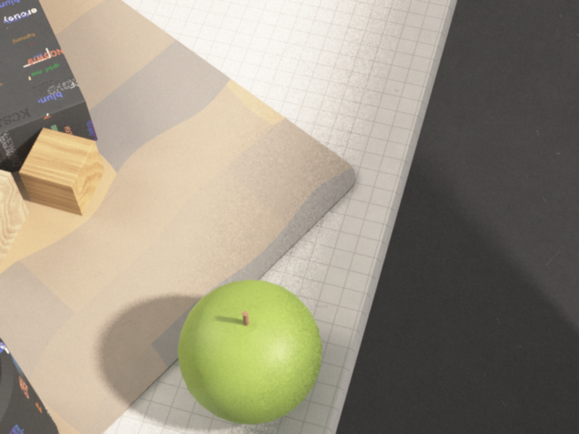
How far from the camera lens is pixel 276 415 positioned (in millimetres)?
458

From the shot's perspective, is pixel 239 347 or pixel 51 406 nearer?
pixel 239 347

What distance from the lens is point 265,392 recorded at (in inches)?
17.49

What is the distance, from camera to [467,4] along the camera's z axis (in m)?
1.50

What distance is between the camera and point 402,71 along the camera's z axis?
0.59 m

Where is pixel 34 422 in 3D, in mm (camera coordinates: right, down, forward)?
(-106, 85, 427)

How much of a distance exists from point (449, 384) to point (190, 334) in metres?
0.79

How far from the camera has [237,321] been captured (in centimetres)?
44.7

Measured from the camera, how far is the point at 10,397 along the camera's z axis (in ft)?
1.29

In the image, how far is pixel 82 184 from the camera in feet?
1.75

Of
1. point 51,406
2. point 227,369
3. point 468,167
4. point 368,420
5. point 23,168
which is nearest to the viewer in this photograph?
point 227,369

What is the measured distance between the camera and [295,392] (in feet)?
1.49

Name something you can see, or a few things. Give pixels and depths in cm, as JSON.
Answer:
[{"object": "cube", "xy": [62, 171], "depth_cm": 52.5}]

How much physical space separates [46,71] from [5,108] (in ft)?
0.10

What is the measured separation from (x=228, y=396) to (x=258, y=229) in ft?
0.39

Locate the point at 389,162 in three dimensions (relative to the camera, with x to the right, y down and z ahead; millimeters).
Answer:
(54, -30, 561)

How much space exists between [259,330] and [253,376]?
0.066 ft

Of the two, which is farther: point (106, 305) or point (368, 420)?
point (368, 420)
